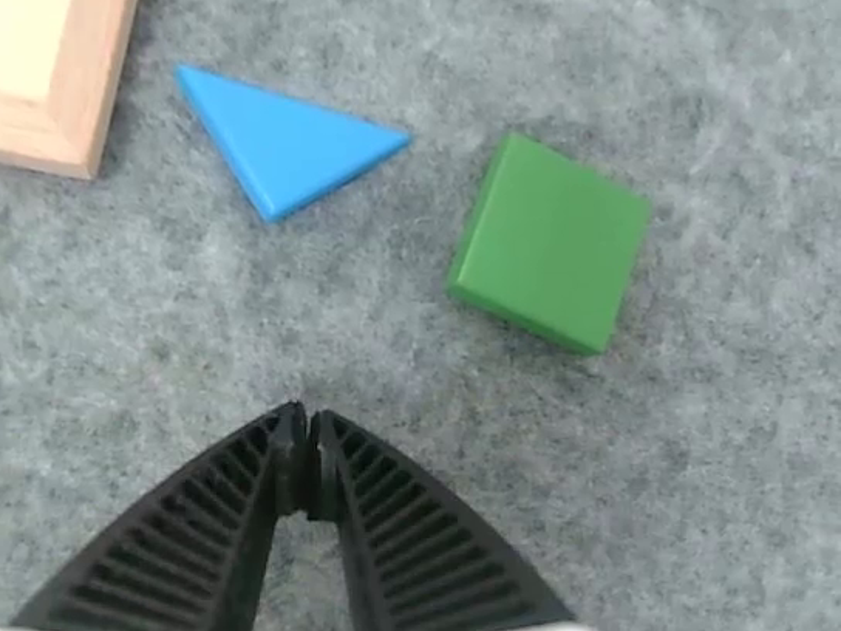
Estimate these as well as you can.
<question>Looking at the picture, what's the actual width of the green square (meters)? Leave out the unit.</question>
<answer>0.036</answer>
<question>Could you tell me how far apart the green square at (551,242) and the light blue triangle at (285,150) really are (meters)? Leave out the unit.</question>
<answer>0.057</answer>
